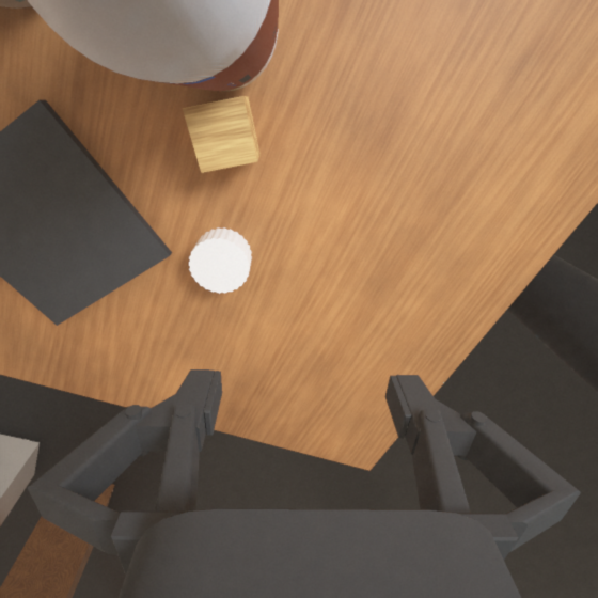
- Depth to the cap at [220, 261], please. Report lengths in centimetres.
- Approx. 21.4 centimetres
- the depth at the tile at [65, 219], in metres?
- Approx. 0.210 metres
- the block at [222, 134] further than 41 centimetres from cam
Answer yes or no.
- No
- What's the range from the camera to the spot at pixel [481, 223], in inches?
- Approx. 9.1 inches
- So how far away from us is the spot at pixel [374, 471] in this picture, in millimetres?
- Approx. 1815 millimetres
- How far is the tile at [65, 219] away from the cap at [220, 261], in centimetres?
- Approx. 9.5 centimetres
